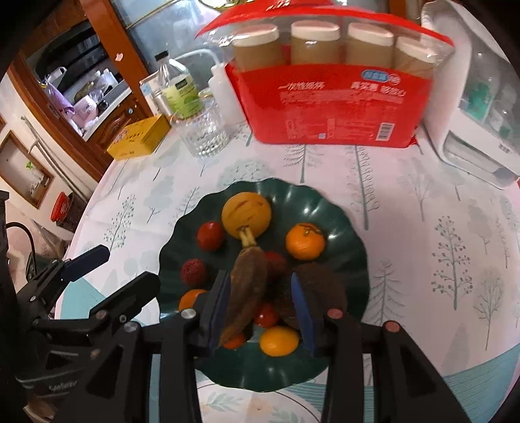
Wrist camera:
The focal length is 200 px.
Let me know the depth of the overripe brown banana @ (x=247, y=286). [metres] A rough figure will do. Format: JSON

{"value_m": 0.15}

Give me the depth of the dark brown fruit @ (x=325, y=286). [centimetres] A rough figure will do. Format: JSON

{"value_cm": 14}

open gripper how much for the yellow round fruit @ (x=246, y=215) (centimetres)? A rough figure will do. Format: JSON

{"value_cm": 5}

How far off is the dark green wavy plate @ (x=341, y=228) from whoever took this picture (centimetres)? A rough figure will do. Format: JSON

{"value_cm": 20}

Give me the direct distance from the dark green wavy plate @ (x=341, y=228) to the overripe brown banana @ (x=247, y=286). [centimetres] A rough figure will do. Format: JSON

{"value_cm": 12}

